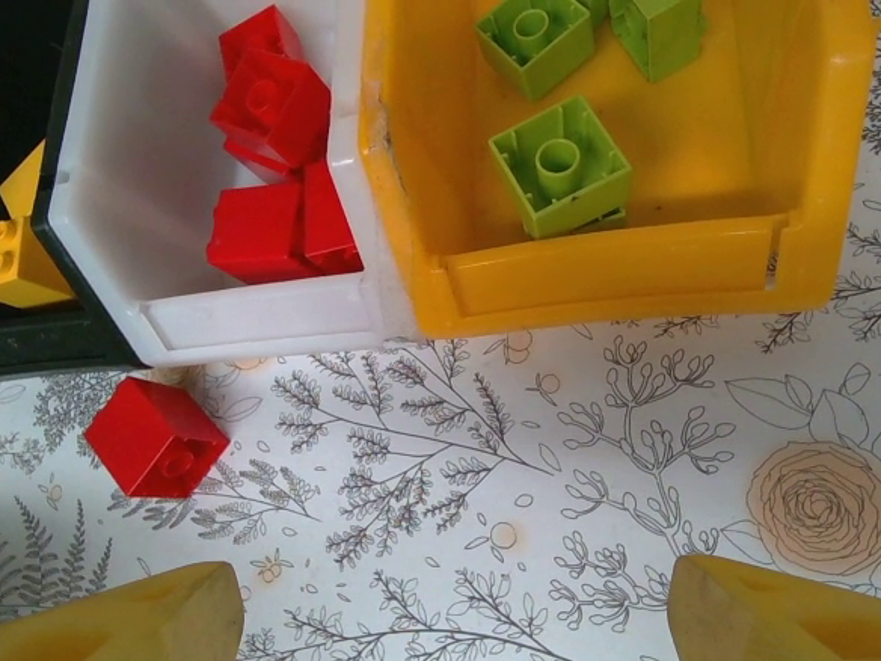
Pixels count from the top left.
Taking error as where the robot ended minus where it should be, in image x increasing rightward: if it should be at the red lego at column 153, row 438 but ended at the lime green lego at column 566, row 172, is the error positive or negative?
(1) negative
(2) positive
2
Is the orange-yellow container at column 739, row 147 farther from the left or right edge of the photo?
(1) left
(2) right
1
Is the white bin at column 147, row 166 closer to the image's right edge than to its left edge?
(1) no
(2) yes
1
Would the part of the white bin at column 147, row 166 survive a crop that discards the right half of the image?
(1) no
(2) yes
2
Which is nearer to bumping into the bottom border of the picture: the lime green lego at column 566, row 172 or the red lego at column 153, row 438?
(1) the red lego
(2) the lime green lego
1
